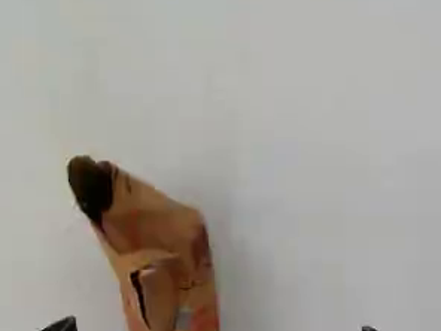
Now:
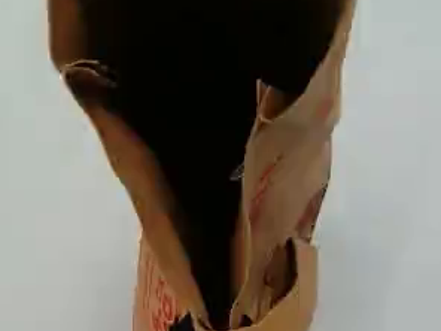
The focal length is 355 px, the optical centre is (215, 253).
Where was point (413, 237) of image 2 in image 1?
[358, 175]
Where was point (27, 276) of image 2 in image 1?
out of view
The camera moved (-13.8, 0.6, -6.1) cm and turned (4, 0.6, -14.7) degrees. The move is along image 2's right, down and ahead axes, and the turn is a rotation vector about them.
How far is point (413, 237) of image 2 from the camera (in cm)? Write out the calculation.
In image 1: (358, 175)
Lens distortion: small
With the camera's turn undone = (358, 175) rotated by (-4, -0.6, 14.7) degrees = (364, 238)
Shift in x = 364 − 413 = -49 px
Pixels from centre = 364 − 215 = 149 px
Depth = (focal length × move right − pixels from centre × move ahead) / shift = (355 × (-13.8) − 149 × (-6.1)) / (-49) = (-4899 − (-908.9)) / (-49) = -3990.1 / (-49) = 81.4 cm
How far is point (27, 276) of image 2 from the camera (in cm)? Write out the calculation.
In image 1: out of view, so can't triangulate
Depth ≈ 81.1 cm
